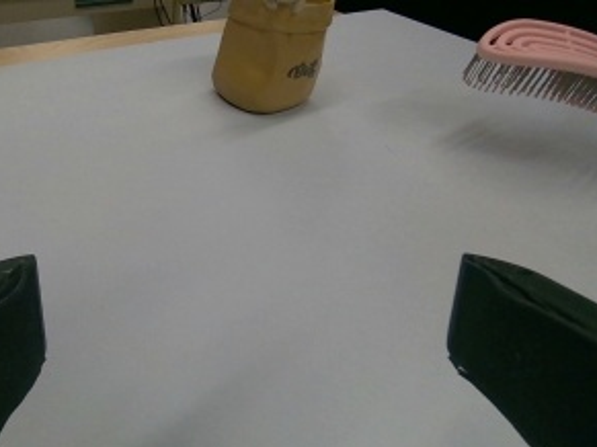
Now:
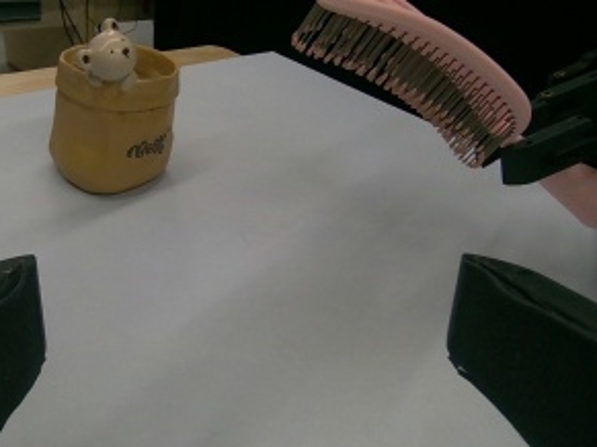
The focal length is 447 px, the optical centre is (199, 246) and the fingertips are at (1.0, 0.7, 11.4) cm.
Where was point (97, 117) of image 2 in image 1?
[268, 38]
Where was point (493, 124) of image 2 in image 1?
out of view
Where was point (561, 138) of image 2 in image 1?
out of view
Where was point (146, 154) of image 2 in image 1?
[302, 76]
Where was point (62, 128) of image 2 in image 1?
[230, 53]
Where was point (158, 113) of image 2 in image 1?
[316, 38]
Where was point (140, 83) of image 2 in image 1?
[308, 6]
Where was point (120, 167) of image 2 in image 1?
[281, 86]
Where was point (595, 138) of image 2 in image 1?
out of view
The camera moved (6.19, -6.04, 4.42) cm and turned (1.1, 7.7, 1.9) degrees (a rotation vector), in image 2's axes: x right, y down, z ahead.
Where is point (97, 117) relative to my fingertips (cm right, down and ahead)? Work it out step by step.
Same point in image 1: (268, 38)
Lens distortion: small
Without the rotation = (268, 38) rotated by (-1.1, -7.7, -1.9) degrees = (200, 49)
Disparity in x = 200 - 97 = 103 px
Pixels from centre = 200 - 199 = 1 px
Depth = (focal length * move right - pixels from centre * move ahead) / disparity = (447 * 6.19 - 1 * 4.42) / 103 = (2766.93 - 4.42) / 103 = 2762.51 / 103 = 26.8 cm
Right of the camera = (x - centre x) * depth / focal length = (97 - 199) * 26.8 / 447 = -6.1 cm
Down from the camera = (y - centre y) * depth / focal length = (117 - 246) * 26.8 / 447 = -7.7 cm
From the fingertips = (right, down, depth) - fingertips = (-6.1, -7.7, 26.8) - (1.0, 0.7, 11.4) = (-7.1, -8.4, 15.4) cm
Would the fingertips close on that exact spot? no
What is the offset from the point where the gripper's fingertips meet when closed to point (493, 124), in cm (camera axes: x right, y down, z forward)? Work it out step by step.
Same point in image 1: out of view, so can't triangulate
Estimated depth: about 21.3 cm
Right of the camera: about 14.2 cm
Down from the camera: about -5.9 cm
From the fingertips = (right, down, depth) - fingertips = (14.2, -5.9, 21.3) - (1.0, 0.7, 11.4) = (13.2, -6.6, 9.9) cm
Would the fingertips close on that exact spot? no
